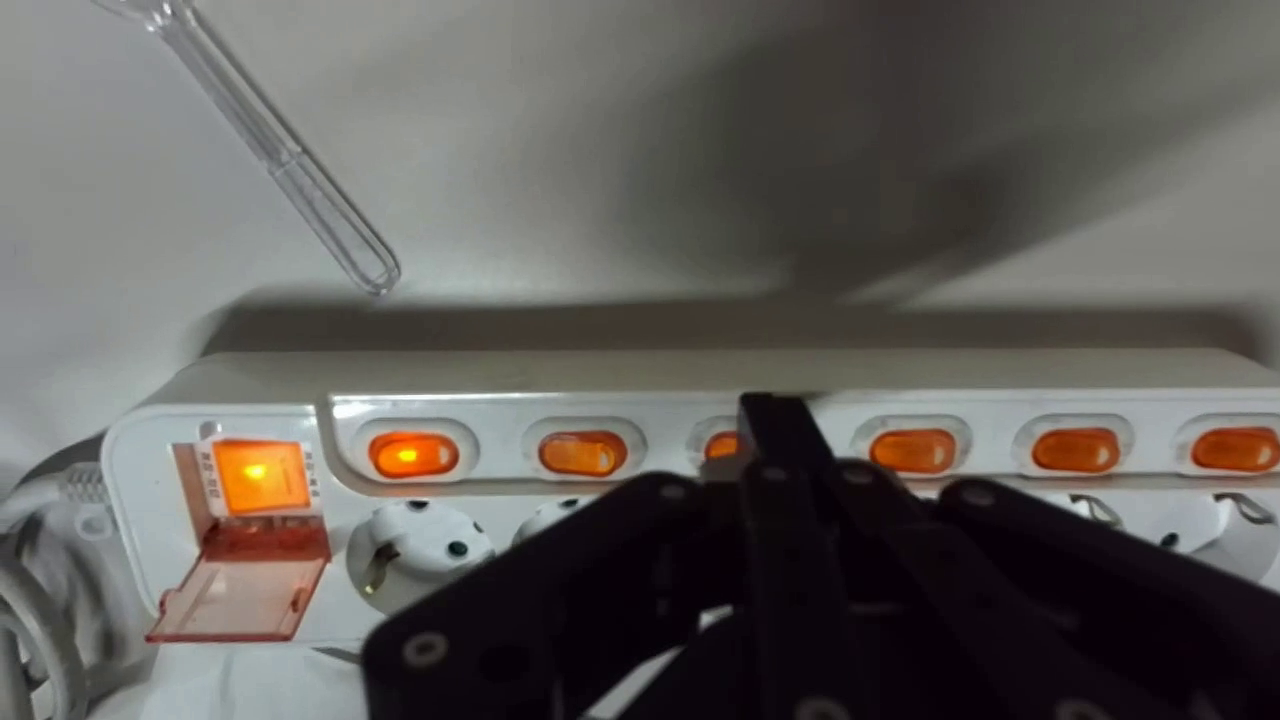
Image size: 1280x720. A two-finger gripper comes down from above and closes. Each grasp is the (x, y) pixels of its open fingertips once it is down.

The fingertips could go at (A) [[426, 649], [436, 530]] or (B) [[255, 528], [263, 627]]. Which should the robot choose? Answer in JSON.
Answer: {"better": "B", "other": "misses"}

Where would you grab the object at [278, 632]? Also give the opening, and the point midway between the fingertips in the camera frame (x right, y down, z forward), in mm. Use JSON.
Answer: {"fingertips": [[187, 490], [312, 658]], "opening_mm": 54, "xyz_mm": [-97, 54, 183]}

